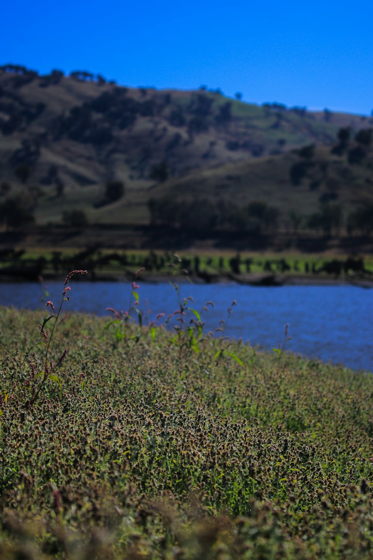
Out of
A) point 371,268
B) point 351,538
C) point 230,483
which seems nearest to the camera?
point 351,538

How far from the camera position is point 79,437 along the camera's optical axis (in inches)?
185

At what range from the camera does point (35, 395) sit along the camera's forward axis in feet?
18.8

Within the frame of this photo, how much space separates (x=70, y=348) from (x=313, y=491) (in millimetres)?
5275

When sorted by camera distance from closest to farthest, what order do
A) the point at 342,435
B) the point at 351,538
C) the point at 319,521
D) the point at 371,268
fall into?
1. the point at 351,538
2. the point at 319,521
3. the point at 342,435
4. the point at 371,268

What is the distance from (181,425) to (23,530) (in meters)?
2.81

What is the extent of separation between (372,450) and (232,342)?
5799mm

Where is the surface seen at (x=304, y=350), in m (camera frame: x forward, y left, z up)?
(19.48, -3.96, -2.36)

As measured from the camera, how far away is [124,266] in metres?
56.3

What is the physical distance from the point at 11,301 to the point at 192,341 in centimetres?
2249

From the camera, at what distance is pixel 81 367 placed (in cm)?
788

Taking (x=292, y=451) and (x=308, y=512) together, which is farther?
(x=292, y=451)

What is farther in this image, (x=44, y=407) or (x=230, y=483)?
(x=44, y=407)

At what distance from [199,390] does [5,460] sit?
380 centimetres

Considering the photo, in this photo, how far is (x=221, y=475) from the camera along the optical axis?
4500 millimetres

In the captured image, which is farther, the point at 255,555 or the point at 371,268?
the point at 371,268

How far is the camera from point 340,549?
3.51m

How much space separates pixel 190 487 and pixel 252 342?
1602 cm

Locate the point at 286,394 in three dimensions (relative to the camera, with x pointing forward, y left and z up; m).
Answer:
(9.29, -1.61, -1.83)

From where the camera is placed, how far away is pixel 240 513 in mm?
4582

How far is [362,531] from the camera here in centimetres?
350

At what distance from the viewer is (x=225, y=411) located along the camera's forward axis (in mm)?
7211

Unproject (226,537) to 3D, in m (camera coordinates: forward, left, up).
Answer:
(3.39, -0.23, -1.51)
